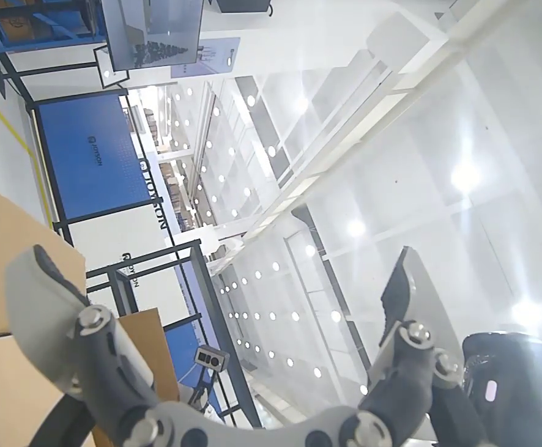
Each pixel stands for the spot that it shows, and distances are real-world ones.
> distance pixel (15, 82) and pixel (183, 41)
Approximately 1.69 meters.
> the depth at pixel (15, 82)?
Approximately 2.65 meters.
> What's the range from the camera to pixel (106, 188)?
Approximately 3.09 meters.
